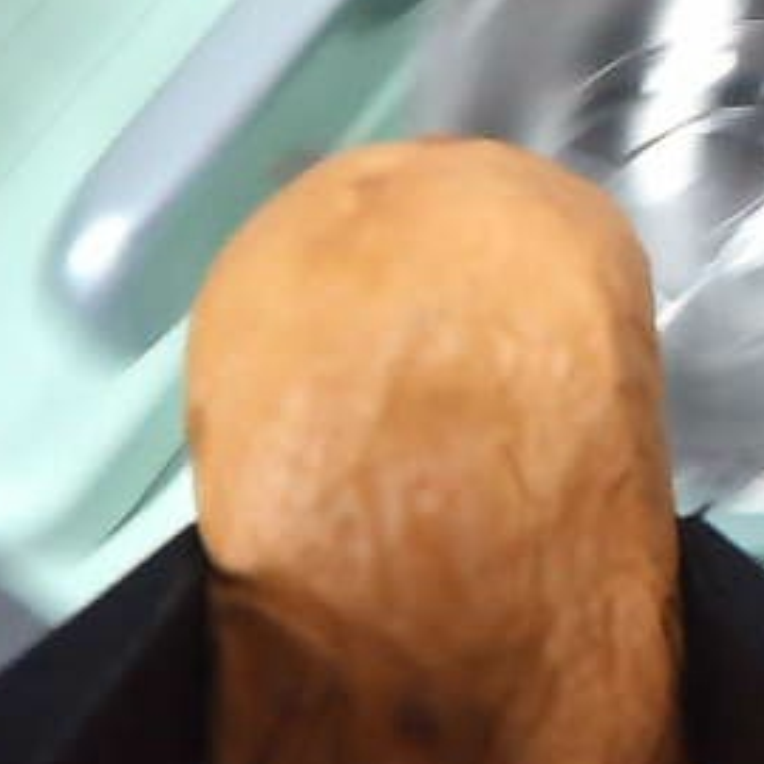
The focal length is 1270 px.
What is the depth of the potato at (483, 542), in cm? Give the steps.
Actual size ≈ 4.2 cm
Edge pixels: (210, 555), (676, 534)
Size in the image = √((676 − 210)² + (555 − 534)²) = 466 px
Distance from the camera = focal length × actual size / size in the image = 1270 × 4.2 / 466 = 11.4 cm
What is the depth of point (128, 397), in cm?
30.7
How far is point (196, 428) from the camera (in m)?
0.118
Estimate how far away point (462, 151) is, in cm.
12.5
